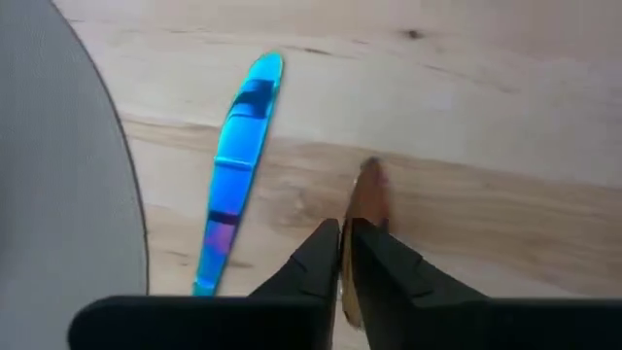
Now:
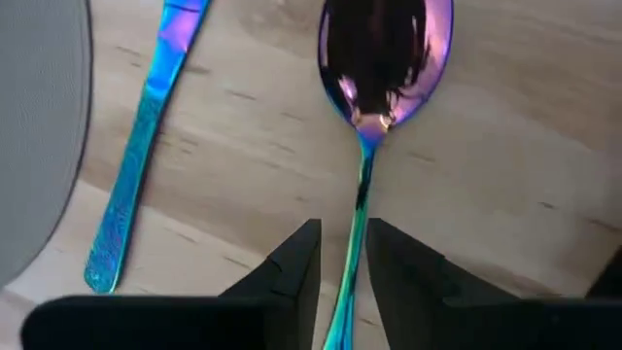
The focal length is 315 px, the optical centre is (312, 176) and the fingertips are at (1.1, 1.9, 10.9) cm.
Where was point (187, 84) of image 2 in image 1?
[232, 276]
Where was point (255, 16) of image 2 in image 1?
[281, 220]
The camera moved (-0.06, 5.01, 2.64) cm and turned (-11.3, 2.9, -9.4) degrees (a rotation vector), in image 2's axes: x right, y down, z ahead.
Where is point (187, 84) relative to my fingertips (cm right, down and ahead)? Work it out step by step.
In image 1: (232, 276)
Lens distortion: small
Corrected for the turn = (232, 276) rotated by (11.3, -2.9, 9.4) degrees = (208, 197)
Parallax in y = 197 - 84 = 113 px
Pixels from centre = 197 - 176 = 21 px
Depth = (focal length * move down - pixels from centre * move ahead) / parallax = (315 * 5.01 - 21 * 2.64) / 113 = (1578.15 - 55.44) / 113 = 1522.71 / 113 = 13.5 cm
Right of the camera = (x - centre x) * depth / focal length = (187 - 312) * 13.5 / 315 = -5.4 cm
Down from the camera = (y - centre y) * depth / focal length = (84 - 176) * 13.5 / 315 = -3.9 cm
Offset = (right, down, depth) - fingertips = (-5.4, -3.9, 13.5) - (1.1, 1.9, 10.9) = (-6.5, -5.8, 2.6) cm
Between the fingers? no
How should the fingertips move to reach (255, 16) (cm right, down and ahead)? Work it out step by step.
In image 1: (281, 220)
Lens distortion: small
Corrected for the turn = (281, 220) rotated by (11.3, -2.9, 9.4) degrees = (263, 151)
Parallax in y = 151 - 16 = 135 px
Pixels from centre = 151 - 176 = -25 px
Depth = (focal length * move down - pixels from centre * move ahead) / parallax = (315 * 5.01 - (-25) * 2.64) / 135 = (1578.15 - (-66)) / 135 = 1644.15 / 135 = 12.2 cm
Right of the camera = (x - centre x) * depth / focal length = (255 - 312) * 12.2 / 315 = -2.2 cm
Down from the camera = (y - centre y) * depth / focal length = (16 - 176) * 12.2 / 315 = -6.2 cm
Offset = (right, down, depth) - fingertips = (-2.2, -6.2, 12.2) - (1.1, 1.9, 10.9) = (-3.3, -8.1, 1.3) cm
Between the fingers? no
